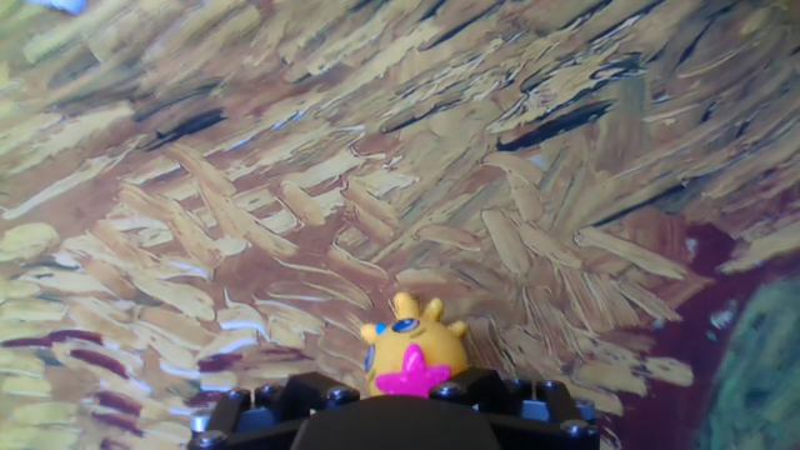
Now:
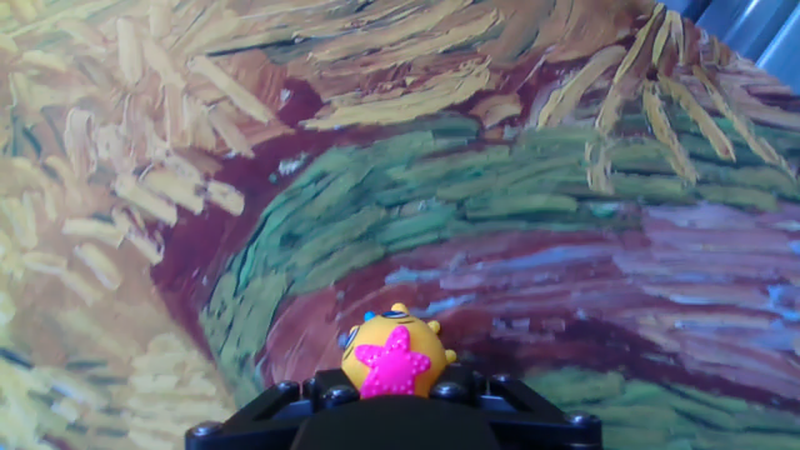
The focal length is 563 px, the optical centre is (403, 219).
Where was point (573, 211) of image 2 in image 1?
out of view
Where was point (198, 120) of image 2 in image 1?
[611, 297]
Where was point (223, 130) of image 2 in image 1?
[639, 300]
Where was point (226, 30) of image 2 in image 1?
[605, 193]
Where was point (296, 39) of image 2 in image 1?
[684, 182]
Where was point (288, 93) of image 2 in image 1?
[693, 241]
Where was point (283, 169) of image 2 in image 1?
[716, 323]
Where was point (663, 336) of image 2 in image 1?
out of view
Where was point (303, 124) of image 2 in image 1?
[721, 269]
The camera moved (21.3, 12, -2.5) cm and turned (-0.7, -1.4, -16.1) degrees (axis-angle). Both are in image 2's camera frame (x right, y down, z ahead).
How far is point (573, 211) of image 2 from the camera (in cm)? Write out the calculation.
In image 1: out of view, so can't triangulate
Depth by eye: about 30.1 cm
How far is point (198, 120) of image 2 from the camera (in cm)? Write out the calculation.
In image 1: (611, 297)
Lens distortion: small
Without the rotation = (611, 297) rotated by (0.7, 1.4, 16.1) degrees = (597, 348)
Parallax in x = 597 - 198 = 399 px
Pixels from centre = 597 - 403 = 194 px
Depth = (focal length * move right - pixels from centre * move ahead) / parallax = (563 * 21.3 - 194 * (-2.5)) / 399 = (11991.9 - (-485)) / 399 = 12476.9 / 399 = 31.3 cm
